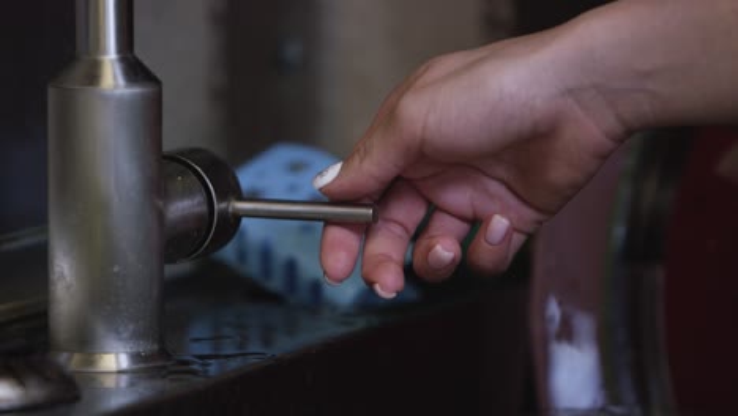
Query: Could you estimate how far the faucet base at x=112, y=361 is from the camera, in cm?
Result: 89.2 centimetres
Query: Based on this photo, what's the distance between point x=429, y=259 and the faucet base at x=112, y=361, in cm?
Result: 16.2 centimetres
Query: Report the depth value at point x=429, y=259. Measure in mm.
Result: 959 millimetres
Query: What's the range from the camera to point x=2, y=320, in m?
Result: 0.976 metres
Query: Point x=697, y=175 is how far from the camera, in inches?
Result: 52.2 inches
